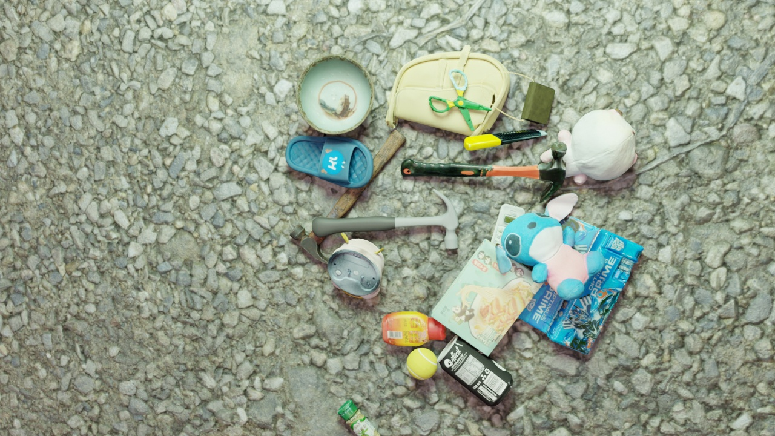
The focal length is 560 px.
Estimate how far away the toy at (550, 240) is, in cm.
106.5
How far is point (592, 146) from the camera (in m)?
1.02
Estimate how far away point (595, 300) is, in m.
1.08
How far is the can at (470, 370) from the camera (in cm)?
115.0
